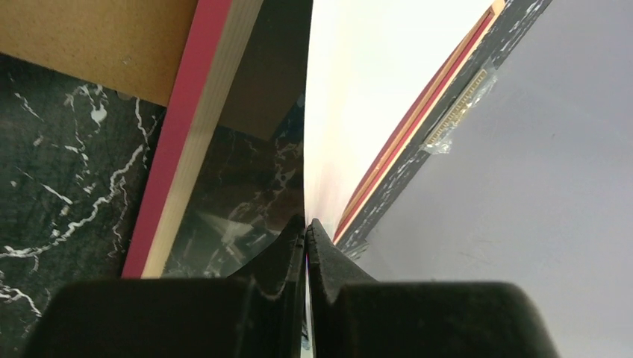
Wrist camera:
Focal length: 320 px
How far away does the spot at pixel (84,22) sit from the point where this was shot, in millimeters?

110 millimeters

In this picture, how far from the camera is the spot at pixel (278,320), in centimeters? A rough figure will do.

5 centimeters

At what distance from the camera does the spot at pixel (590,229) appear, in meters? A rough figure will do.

0.60 meters

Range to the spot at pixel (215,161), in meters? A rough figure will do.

0.21 meters

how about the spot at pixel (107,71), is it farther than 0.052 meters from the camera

yes

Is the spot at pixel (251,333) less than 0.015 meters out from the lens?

no

